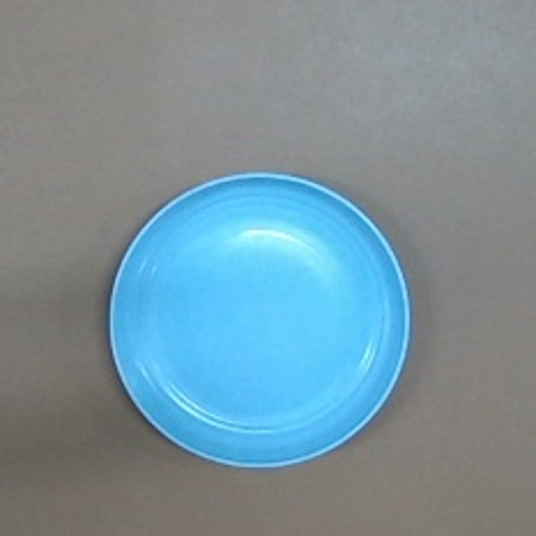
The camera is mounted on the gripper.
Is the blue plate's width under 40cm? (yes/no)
Yes.
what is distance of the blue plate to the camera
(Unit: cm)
Around 60.8cm.
